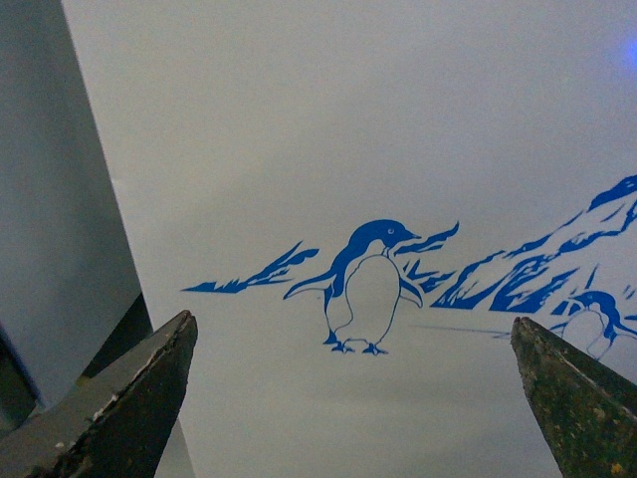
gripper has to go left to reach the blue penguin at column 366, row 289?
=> nope
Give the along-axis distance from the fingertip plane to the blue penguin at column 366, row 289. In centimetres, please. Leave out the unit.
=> 13.6
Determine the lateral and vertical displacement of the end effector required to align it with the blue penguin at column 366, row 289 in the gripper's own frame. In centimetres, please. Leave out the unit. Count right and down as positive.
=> [2.3, 8.8]
